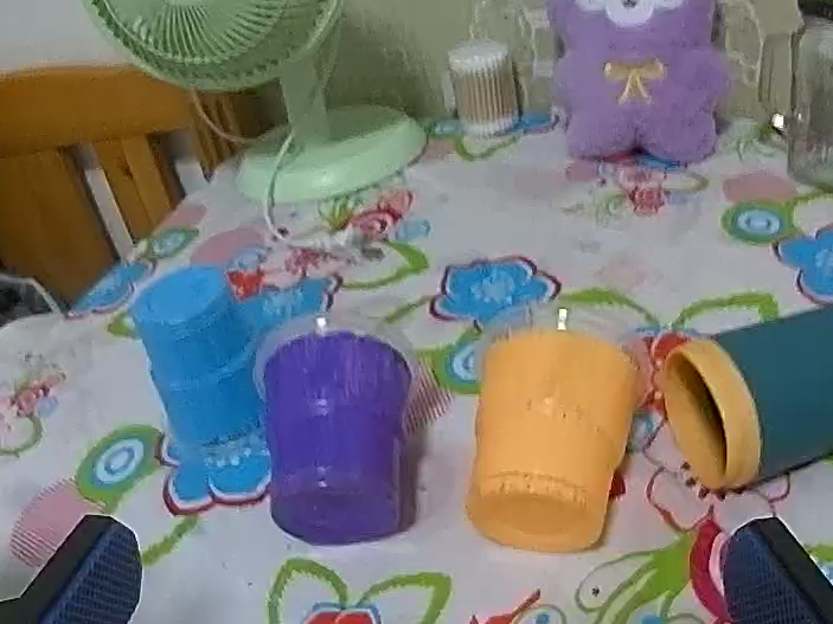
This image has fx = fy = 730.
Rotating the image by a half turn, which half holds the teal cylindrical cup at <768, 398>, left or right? left
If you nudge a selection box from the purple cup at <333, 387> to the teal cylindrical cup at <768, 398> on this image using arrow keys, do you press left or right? right
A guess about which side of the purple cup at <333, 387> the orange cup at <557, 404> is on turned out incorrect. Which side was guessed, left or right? left
